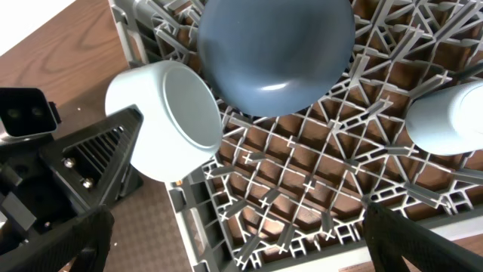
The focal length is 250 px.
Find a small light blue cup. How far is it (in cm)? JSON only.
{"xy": [445, 117], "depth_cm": 22.2}
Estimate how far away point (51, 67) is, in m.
0.530
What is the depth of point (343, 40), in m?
0.260
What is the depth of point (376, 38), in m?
0.319
